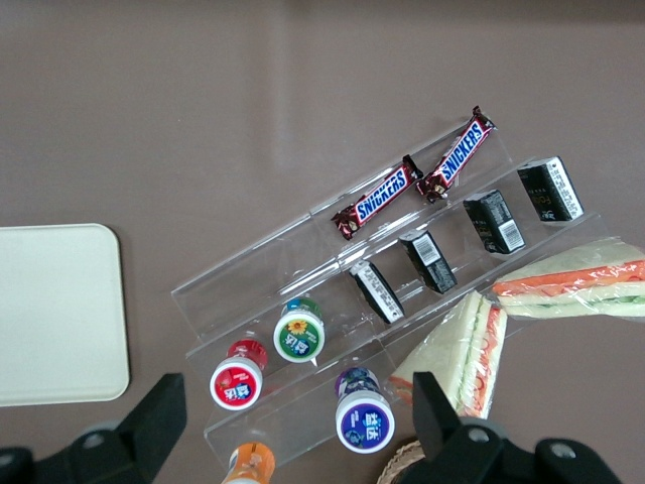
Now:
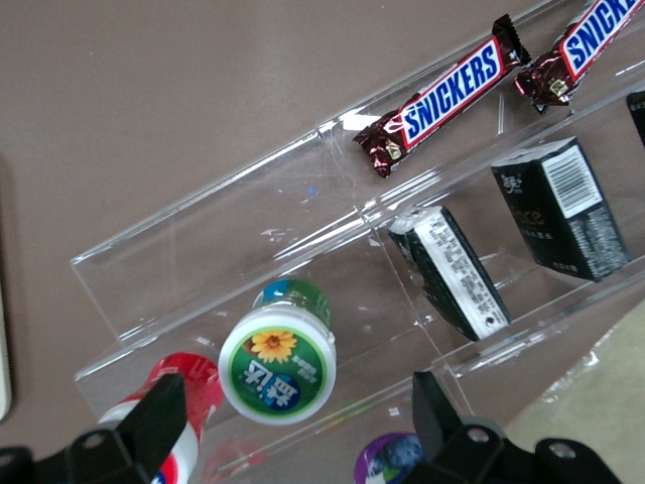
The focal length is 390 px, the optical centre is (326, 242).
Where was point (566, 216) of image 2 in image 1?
[425, 264]
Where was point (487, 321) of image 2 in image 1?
[393, 314]
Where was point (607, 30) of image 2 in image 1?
[460, 161]
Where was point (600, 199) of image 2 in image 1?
[439, 256]
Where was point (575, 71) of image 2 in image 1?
[447, 181]
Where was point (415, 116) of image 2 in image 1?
[363, 208]
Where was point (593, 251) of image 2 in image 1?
[439, 280]
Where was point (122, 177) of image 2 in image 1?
[197, 243]
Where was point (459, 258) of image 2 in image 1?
[378, 286]
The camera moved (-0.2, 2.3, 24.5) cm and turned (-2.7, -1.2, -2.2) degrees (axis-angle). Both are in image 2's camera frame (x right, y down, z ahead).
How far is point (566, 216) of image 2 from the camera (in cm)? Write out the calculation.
Match in image 1: (425, 264)
Lens distortion: small
Without the rotation = (425, 264) rotated by (2.7, 1.2, 2.2) degrees = (433, 250)
Shift in x = 433 - 566 = -133 px
Pixels from centre = 433 - 326 = 107 px
Depth = (focal length * move right - pixels from centre * move ahead) / shift = (390 * (-0.2) - 107 * 24.5) / (-133) = (-78 - 2621.5) / (-133) = -2699.5 / (-133) = 20.3 cm
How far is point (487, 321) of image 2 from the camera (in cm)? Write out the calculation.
Match in image 1: (393, 314)
Lens distortion: small
Without the rotation = (393, 314) rotated by (2.7, 1.2, 2.2) degrees = (398, 298)
Shift in x = 398 - 487 = -89 px
Pixels from centre = 398 - 326 = 72 px
Depth = (focal length * move right - pixels from centre * move ahead) / shift = (390 * (-0.2) - 72 * 24.5) / (-89) = (-78 - 1764) / (-89) = -1842 / (-89) = 20.7 cm
